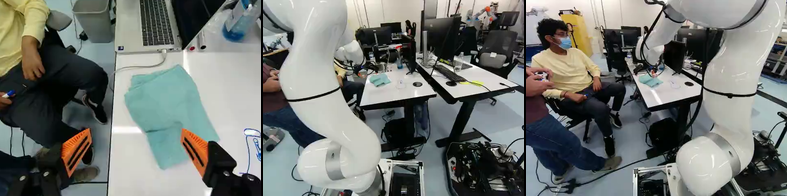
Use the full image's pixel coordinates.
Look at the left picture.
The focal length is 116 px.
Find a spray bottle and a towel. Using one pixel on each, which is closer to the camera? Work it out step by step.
Spray bottle: at (246, 16), depth ≈ 32.5 cm
Towel: at (171, 107), depth ≈ 28.8 cm
Depths: 28.8 < 32.5
Closer to the camera: towel
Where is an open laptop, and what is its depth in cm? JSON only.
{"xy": [144, 26], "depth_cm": 41.7}
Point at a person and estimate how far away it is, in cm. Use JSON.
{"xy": [18, 43], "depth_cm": 51.4}
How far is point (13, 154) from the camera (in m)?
1.02
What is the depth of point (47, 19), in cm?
55.7
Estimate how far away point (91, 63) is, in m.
0.58
